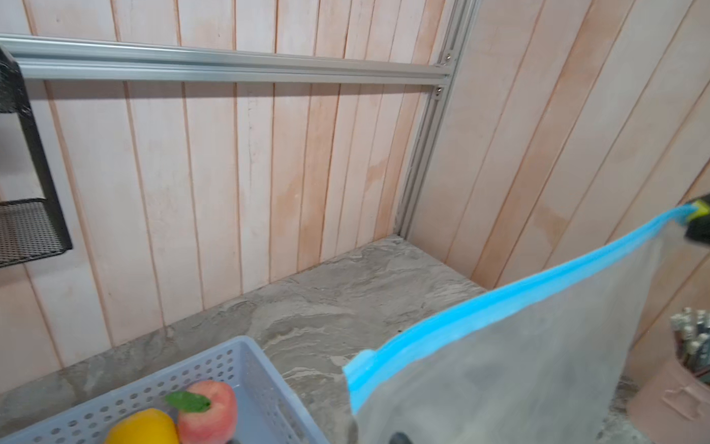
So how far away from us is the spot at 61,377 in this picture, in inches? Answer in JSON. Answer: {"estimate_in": 16.1}
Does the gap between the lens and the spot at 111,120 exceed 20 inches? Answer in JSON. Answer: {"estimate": false}
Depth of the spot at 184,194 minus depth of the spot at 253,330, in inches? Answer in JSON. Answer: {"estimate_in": -2.9}
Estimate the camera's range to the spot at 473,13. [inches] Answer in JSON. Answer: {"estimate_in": 28.5}
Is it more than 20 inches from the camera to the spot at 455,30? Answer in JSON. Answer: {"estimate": true}
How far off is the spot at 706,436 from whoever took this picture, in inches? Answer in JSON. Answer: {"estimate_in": 19.5}
